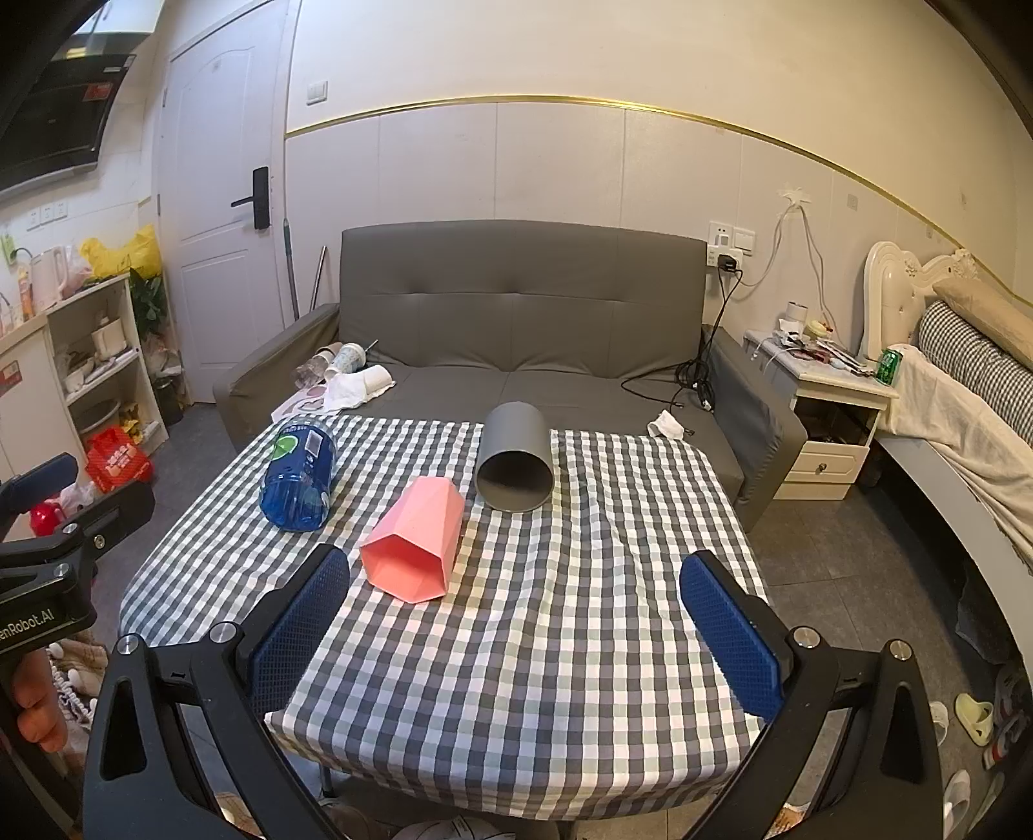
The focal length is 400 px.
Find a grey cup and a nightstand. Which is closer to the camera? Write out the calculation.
Grey cup: at (521, 427), depth ≈ 37.4 cm
Nightstand: at (826, 473), depth ≈ 105.7 cm
Depths: 37.4 < 105.7
Closer: grey cup
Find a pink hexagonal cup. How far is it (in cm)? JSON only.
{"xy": [407, 529], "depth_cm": 26.6}
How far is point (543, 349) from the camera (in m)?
1.176
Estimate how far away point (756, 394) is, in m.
0.802
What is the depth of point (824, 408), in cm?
109.7
